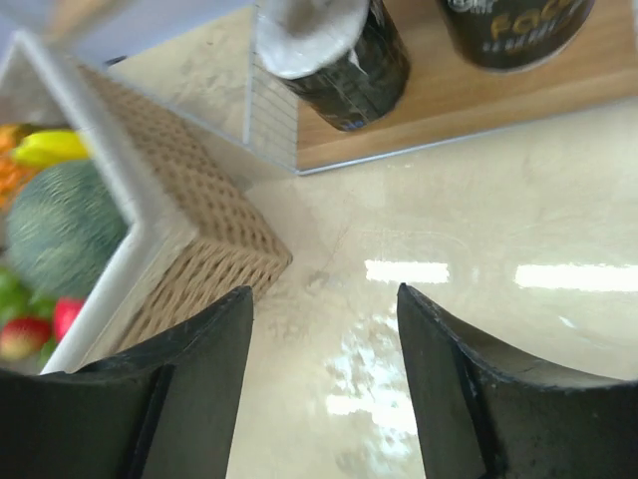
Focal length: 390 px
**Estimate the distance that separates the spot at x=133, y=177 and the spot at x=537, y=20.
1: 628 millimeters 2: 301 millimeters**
2: 301 millimeters

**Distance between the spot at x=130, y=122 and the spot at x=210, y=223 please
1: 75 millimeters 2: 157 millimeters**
2: 157 millimeters

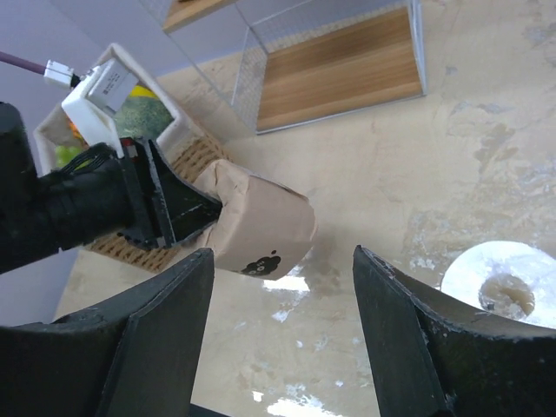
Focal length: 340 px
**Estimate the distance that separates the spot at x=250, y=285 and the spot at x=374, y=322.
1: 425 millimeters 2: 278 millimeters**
1: 425 millimeters

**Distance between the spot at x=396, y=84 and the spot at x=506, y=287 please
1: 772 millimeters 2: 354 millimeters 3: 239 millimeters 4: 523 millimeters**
2: 354 millimeters

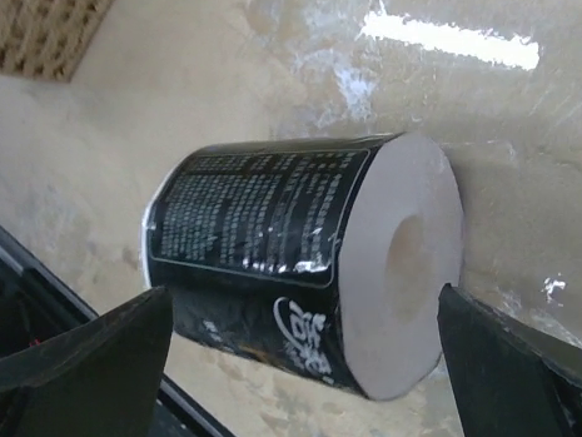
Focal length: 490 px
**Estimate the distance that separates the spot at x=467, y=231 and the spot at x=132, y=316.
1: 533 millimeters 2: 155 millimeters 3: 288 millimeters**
2: 155 millimeters

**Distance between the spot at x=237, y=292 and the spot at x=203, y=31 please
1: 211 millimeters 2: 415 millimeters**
1: 211 millimeters

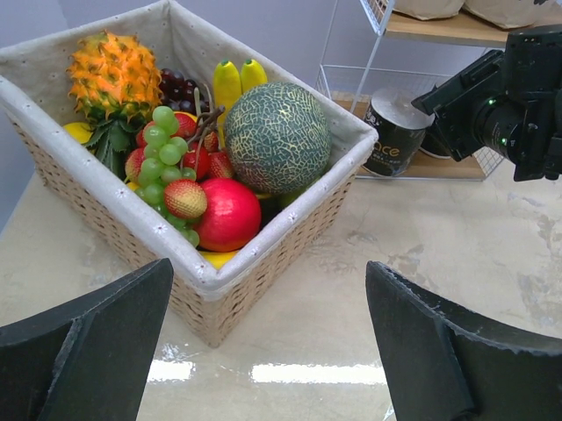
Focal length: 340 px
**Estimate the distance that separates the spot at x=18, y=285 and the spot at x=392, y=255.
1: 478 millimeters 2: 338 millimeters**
1: 478 millimeters

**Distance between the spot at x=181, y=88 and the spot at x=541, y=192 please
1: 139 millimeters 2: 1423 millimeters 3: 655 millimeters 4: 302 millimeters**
3: 655 millimeters

